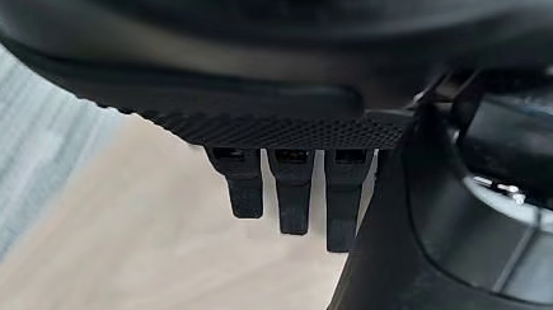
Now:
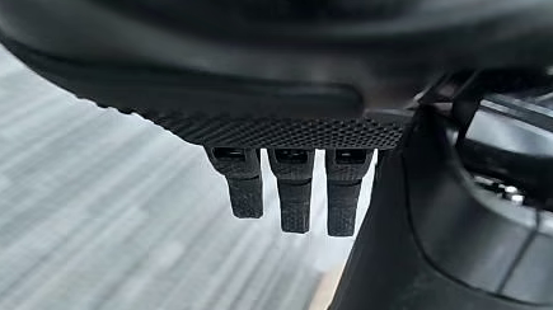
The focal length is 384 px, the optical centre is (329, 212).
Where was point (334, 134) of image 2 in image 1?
on the gripper
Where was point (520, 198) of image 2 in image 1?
on the gripper
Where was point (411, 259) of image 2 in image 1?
on the gripper
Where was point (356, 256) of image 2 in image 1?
on the gripper
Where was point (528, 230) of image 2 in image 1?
on the gripper
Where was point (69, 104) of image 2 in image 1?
out of view
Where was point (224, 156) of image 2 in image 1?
on the gripper
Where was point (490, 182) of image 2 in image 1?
on the gripper
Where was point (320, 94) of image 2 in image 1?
on the gripper
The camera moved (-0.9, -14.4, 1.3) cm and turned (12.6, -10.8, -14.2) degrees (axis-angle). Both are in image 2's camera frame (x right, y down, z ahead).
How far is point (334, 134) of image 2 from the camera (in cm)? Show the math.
Match in image 1: it moves with the camera, so can't triangulate
Depth ≈ 8.7 cm
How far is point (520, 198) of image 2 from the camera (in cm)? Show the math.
Match in image 1: it moves with the camera, so can't triangulate
Depth ≈ 5.9 cm
